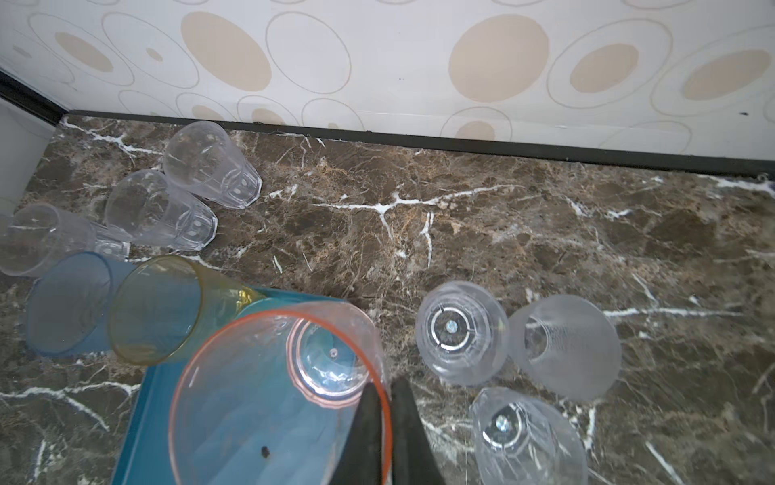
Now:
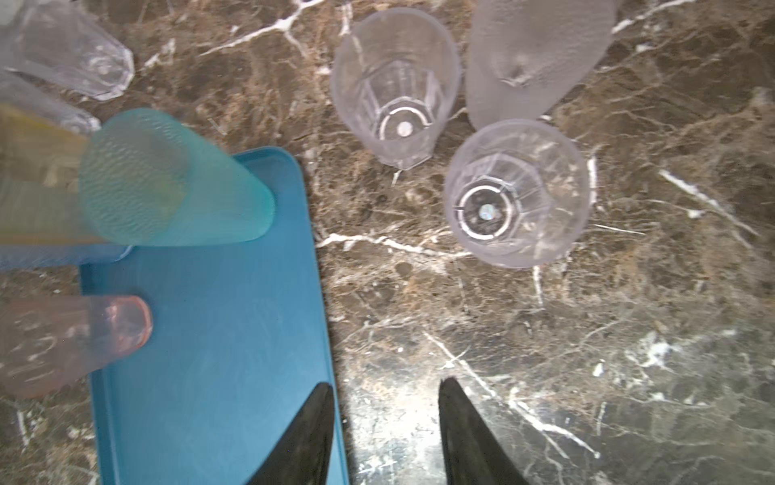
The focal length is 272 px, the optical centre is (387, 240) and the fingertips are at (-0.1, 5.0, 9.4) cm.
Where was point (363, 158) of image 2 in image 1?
[413, 334]
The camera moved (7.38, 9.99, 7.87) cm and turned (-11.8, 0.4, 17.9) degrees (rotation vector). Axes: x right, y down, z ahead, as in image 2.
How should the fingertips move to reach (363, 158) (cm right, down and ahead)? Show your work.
In image 1: (413, 334)
Lens distortion: small, but non-square pixels can throw off triangulation
Depth: about 26.7 cm
Right of the camera: about -2.3 cm
Down from the camera: about -7.5 cm
From the fingertips = (right, down, depth) - fingertips = (-2.3, -7.5, 26.7) - (-0.1, 5.0, 9.4) = (-2.2, -12.5, 17.3) cm
Is that point where the fingertips would close? no
